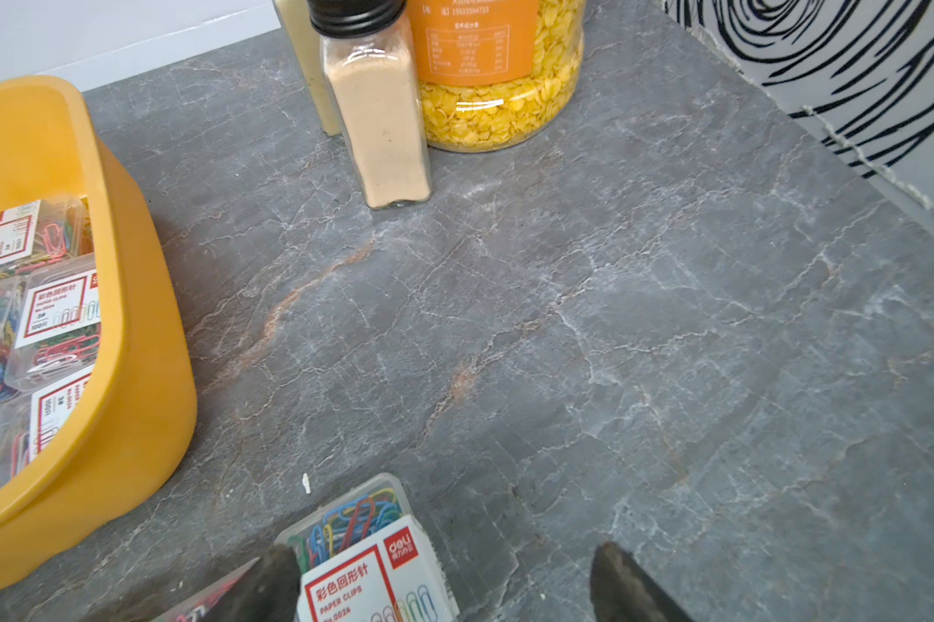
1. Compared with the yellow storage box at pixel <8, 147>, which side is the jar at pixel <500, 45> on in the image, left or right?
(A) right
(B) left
A
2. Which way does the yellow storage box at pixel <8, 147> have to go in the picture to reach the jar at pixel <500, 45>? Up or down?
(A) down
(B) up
B
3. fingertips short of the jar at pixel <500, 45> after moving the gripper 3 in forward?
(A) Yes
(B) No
A
